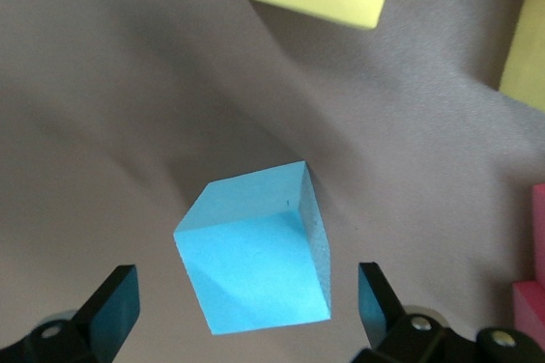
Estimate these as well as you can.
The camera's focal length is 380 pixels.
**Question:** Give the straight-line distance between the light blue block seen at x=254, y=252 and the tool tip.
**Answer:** 8 mm away.

